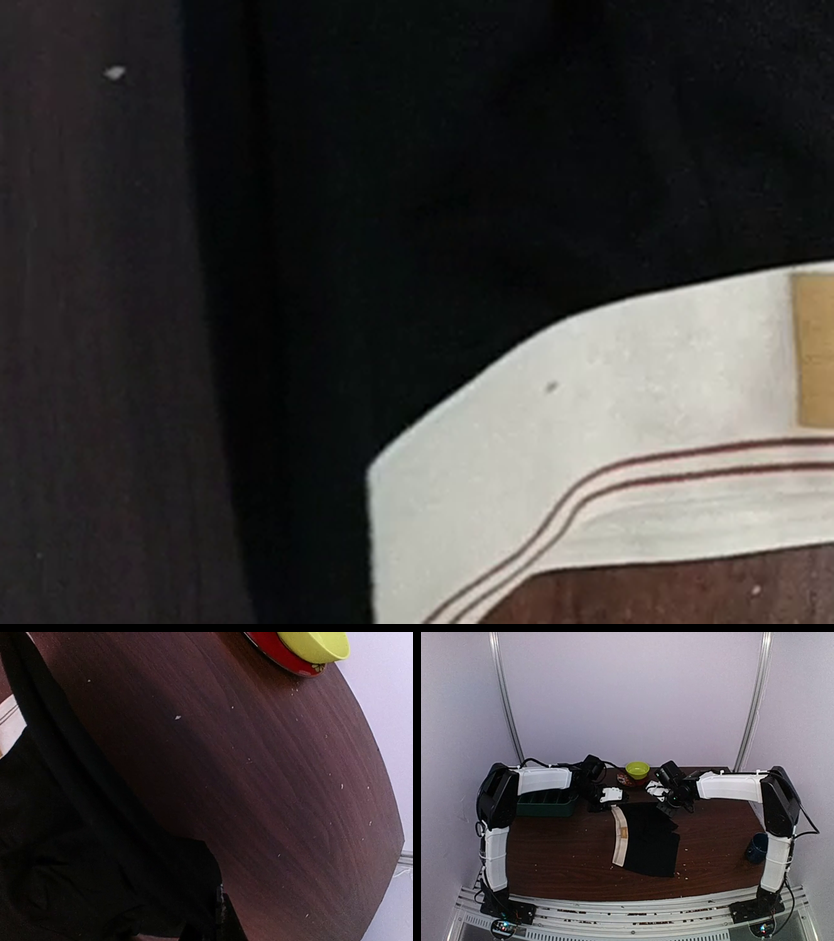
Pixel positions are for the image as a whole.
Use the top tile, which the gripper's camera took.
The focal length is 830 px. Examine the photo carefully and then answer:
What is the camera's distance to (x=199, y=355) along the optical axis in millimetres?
155

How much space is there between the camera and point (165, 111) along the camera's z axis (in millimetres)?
161

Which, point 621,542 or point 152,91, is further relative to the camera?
point 152,91

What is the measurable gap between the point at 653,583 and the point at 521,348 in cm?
4.5

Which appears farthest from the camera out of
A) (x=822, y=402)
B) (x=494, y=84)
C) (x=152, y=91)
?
(x=152, y=91)

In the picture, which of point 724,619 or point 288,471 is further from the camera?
point 288,471

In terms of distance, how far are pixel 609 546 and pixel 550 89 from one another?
7.8 centimetres

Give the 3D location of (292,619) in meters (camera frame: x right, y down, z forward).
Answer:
(-0.022, 0.057, 0.143)

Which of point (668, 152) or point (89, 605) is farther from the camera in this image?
point (89, 605)

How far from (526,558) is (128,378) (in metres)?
0.09

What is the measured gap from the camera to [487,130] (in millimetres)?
141

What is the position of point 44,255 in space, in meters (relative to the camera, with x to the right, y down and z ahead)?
(-0.081, -0.013, 0.168)

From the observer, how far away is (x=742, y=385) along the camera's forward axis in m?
0.12

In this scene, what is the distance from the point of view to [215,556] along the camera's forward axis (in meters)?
0.15

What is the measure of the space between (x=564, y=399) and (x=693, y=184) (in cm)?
4.1

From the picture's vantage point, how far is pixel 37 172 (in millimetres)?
170

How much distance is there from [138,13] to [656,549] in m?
0.15

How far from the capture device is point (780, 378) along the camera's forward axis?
0.12 meters

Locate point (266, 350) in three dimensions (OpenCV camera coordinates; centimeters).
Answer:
(-2.8, 0.7, 15.2)

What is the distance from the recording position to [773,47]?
12.6 centimetres

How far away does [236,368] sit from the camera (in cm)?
15.2

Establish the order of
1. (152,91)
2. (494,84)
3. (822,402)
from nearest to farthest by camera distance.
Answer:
(822,402) → (494,84) → (152,91)

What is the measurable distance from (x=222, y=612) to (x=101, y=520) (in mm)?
33
